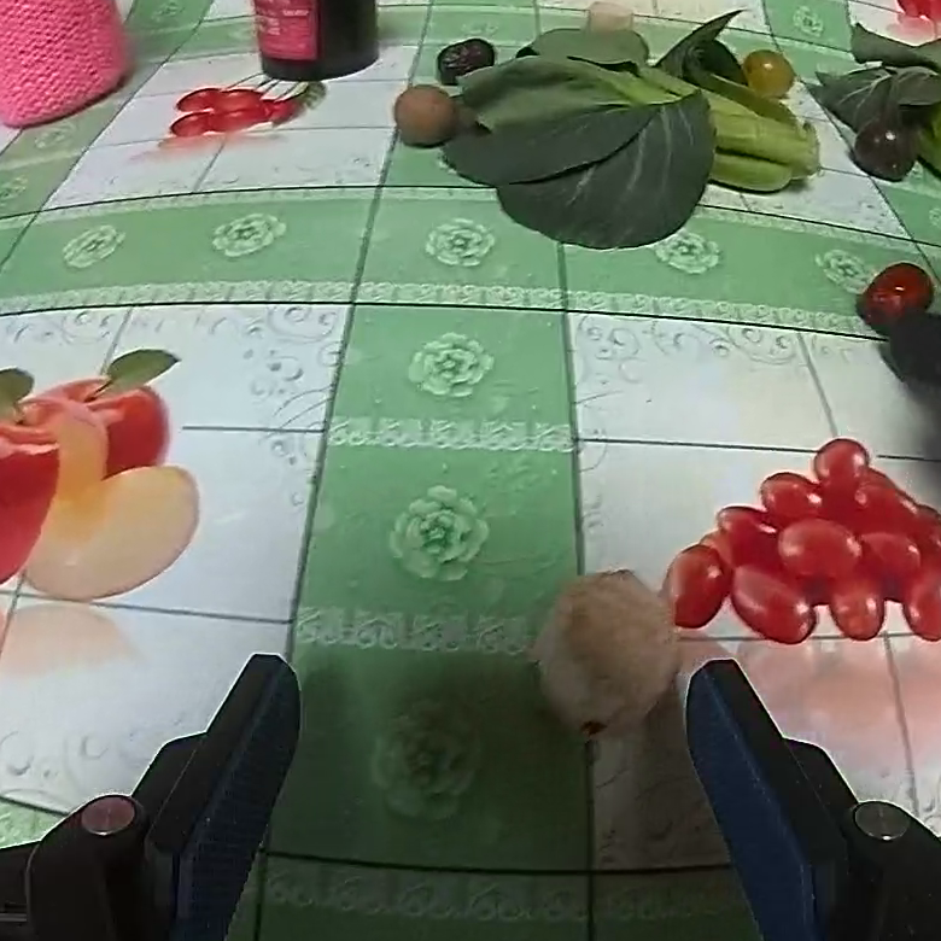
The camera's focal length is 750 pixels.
If the pale beige fruit seen at x=605, y=654 were nudged slightly rightward in the image, would it get farther sideways from the jujube seen at x=895, y=294? No.
Would pushing the pale beige fruit seen at x=605, y=654 toward the dark jar seen at x=315, y=5 send it rightward in this image? No.
If the camera had to dodge the jujube seen at x=895, y=294, which way should it dodge, right or left? Left.
Were the two exactly the same model, which would appear bigger in this gripper's view, the jujube seen at x=895, y=294 or the pale beige fruit seen at x=605, y=654? The pale beige fruit.
Assuming identical actual sizes, which would cover more pixels: the pale beige fruit seen at x=605, y=654 or the brown kiwi seen at x=425, y=115? The pale beige fruit.
